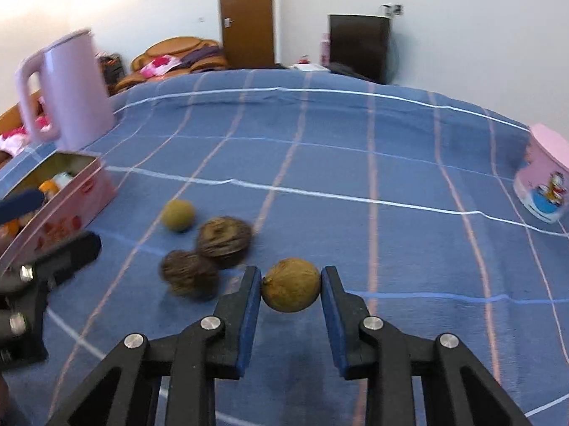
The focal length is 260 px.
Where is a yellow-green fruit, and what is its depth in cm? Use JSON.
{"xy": [177, 215], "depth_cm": 18.7}
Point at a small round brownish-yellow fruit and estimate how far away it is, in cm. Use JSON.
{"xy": [291, 284], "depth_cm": 11.2}
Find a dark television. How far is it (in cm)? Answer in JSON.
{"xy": [359, 42], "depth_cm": 141.1}
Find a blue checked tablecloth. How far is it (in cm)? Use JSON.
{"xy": [370, 153], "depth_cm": 28.0}
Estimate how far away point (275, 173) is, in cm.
25.2
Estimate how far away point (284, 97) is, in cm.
32.8
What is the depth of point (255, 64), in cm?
385.6
